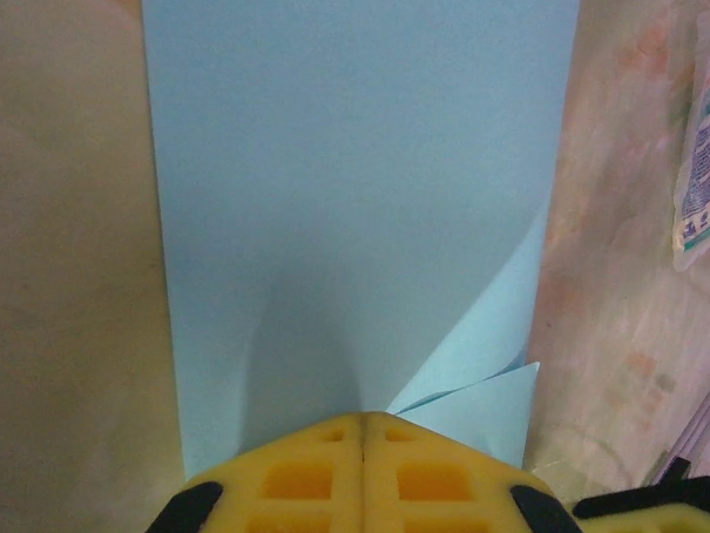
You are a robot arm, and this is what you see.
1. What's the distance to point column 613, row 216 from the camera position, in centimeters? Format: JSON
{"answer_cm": 16.8}
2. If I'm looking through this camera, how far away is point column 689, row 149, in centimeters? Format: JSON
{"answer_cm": 20.5}
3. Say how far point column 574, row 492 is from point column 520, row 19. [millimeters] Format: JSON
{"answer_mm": 207}
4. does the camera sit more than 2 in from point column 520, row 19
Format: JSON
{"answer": true}
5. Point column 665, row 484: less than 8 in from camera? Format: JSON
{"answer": true}
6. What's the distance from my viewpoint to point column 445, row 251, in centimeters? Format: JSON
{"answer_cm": 10.3}
